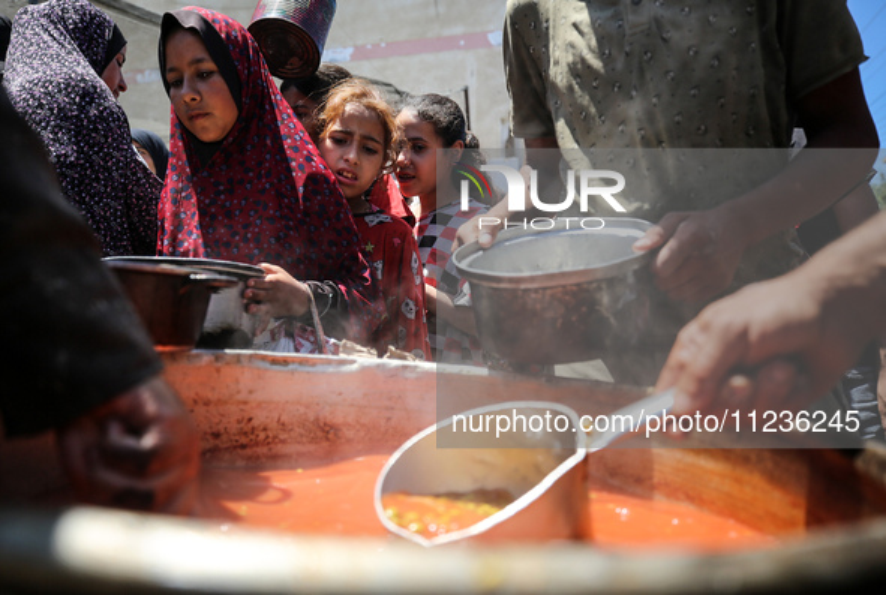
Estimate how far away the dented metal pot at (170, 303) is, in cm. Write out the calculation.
Endpoints: (105, 264), (235, 282)
Physical span ≈ 25.9 cm
Apparent span = sqrt((235 - 105)^2 + (282 - 264)^2) = 131 px
Focal length ≈ 580 px
Depth = focal length * physical span / apparent span = 580 * 25.9 / 131 = 114.7 cm
